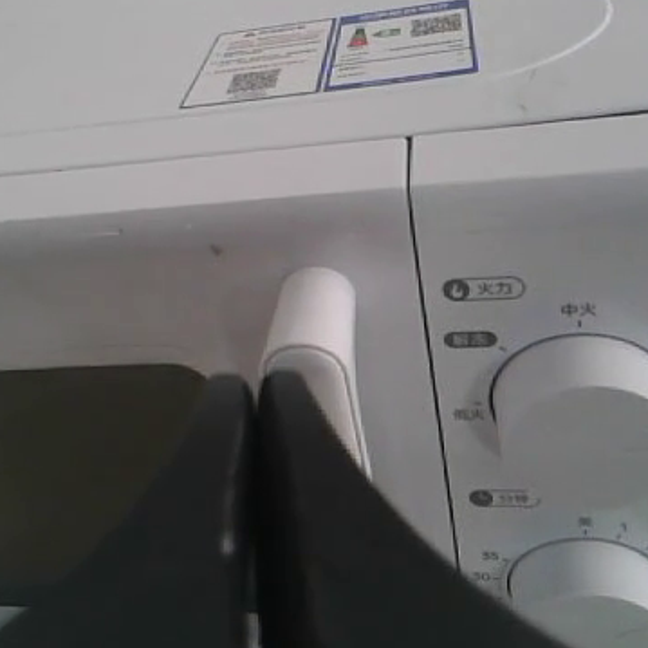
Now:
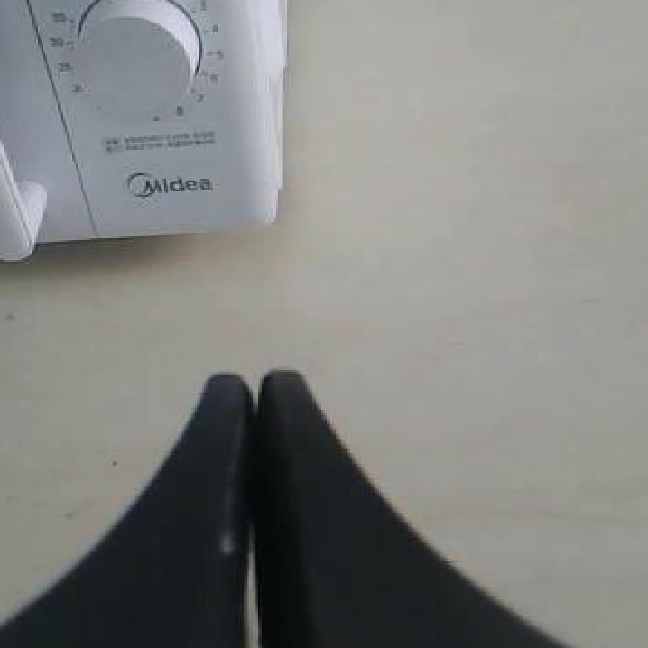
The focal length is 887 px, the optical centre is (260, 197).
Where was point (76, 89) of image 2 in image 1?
hidden
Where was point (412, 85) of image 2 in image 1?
out of view
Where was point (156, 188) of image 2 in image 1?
out of view
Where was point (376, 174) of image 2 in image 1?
out of view
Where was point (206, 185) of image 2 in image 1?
out of view
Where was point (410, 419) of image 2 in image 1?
out of view
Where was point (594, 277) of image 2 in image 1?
out of view
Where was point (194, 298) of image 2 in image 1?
out of view
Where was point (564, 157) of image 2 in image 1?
out of view
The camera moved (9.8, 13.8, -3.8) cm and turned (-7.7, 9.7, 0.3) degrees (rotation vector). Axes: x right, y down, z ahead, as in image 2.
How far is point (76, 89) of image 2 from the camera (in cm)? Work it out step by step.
Same point in image 1: hidden, so can't triangulate
Depth by eye ≈ 35.0 cm
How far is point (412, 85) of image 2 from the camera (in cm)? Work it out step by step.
Same point in image 1: out of view, so can't triangulate
Depth by eye ≈ 51.7 cm
